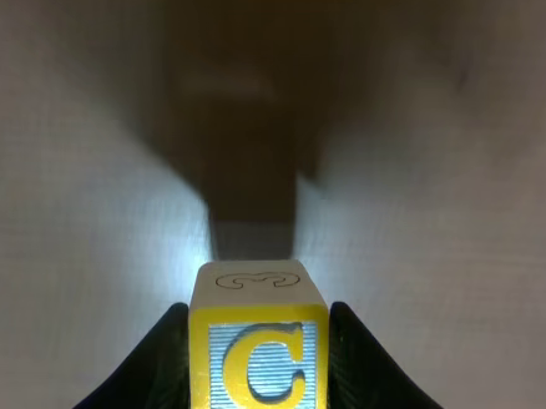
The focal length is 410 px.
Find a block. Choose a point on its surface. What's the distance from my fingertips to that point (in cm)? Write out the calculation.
Where the fingertips would meet: pixel (246, 328), depth ≈ 9.5 cm
Block: pixel (257, 307), depth ≈ 8.4 cm
Forward = object depth - fingertip depth = 8.4 - 9.5 = -1.1 cm
Right of the fingertips ≈ 0.2 cm
Down from the fingertips ≈ -0.8 cm
Distance = sqrt(forward^2 + right^2 + down^2) = sqrt((-1.1)^2 + 0.2^2 + (-0.8)^2) = 1.4 cm
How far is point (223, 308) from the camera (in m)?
0.085
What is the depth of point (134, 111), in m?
0.110
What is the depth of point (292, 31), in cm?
10.3
